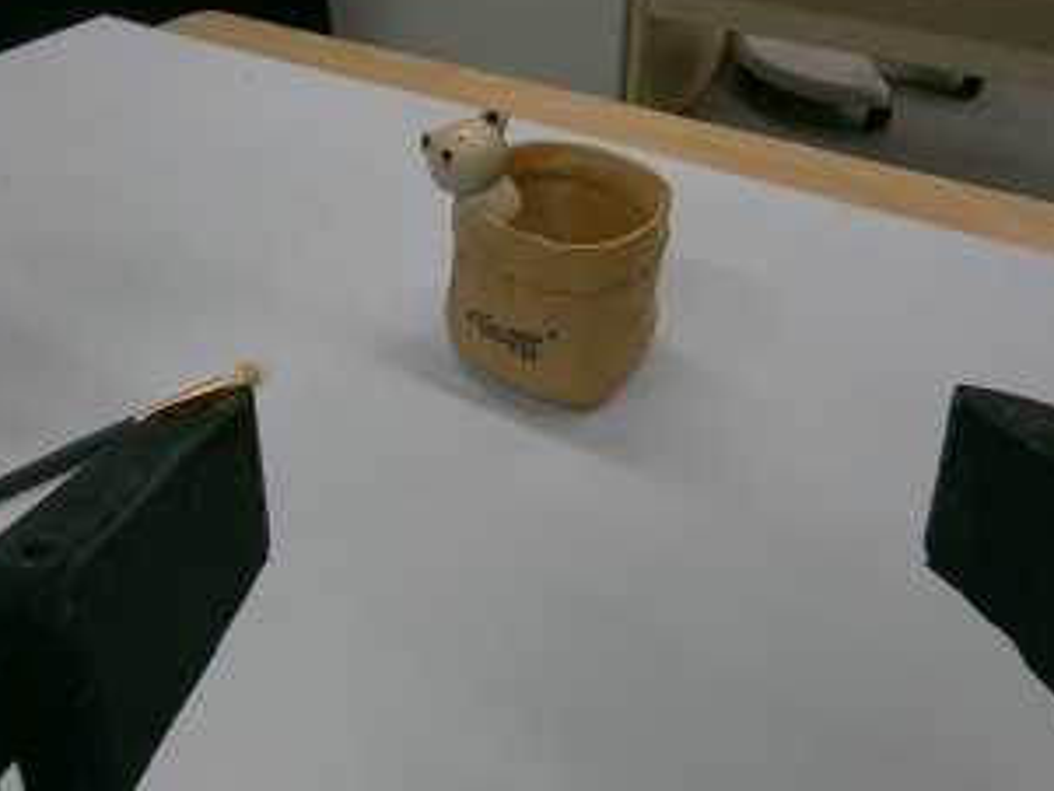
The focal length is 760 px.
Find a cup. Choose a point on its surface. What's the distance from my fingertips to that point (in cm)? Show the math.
Where the fingertips would meet: at (587, 414), depth ≈ 11.2 cm
Cup: at (558, 281), depth ≈ 25.4 cm
Ahead = object depth − fingertip depth = 25.4 − 11.2 = 14.2 cm
Right of the fingertips ≈ 0.2 cm
Down from the fingertips ≈ -3.6 cm
Distance = √(ahead² + right² + down²) = √(14.2² + 0.2² + (-3.6)²) = 14.7 cm
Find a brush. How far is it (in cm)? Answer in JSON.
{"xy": [12, 477], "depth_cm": 27.2}
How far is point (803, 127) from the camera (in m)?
1.792
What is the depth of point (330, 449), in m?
0.283
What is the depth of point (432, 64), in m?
0.596
